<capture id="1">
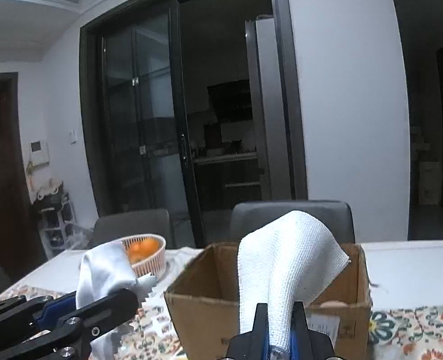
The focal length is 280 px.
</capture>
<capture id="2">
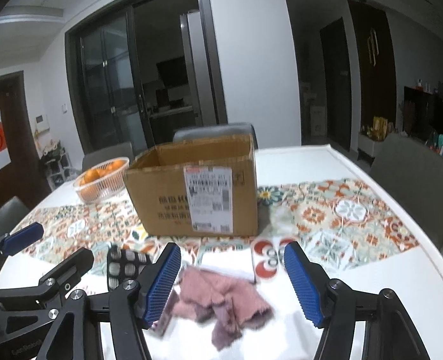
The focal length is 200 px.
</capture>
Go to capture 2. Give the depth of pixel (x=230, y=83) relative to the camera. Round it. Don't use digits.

one hundred thirty-five centimetres

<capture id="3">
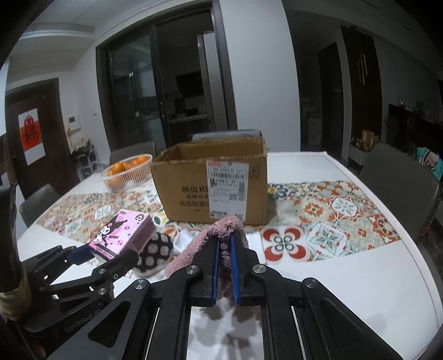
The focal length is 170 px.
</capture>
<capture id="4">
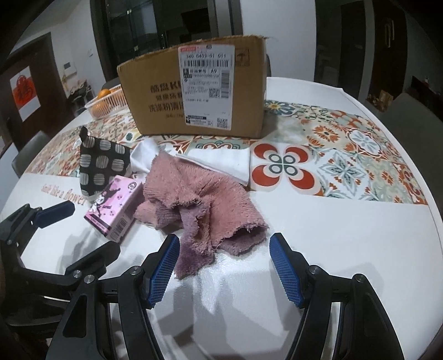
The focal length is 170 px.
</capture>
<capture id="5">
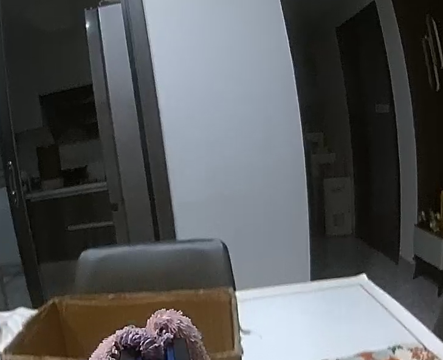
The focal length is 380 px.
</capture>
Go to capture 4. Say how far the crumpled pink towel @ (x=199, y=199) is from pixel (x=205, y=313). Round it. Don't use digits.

nine centimetres

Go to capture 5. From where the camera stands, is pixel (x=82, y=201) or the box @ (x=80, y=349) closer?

the box @ (x=80, y=349)

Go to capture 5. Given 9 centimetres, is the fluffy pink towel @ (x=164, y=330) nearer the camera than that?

no

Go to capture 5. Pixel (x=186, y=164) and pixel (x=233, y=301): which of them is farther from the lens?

pixel (x=186, y=164)

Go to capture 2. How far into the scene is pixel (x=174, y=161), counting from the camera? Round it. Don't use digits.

forty-five centimetres

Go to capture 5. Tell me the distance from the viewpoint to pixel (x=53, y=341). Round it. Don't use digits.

thirty-nine centimetres

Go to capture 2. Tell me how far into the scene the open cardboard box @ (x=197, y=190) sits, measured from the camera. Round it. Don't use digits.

thirty centimetres

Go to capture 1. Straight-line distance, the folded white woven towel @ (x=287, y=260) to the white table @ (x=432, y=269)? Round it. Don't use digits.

fifty-four centimetres

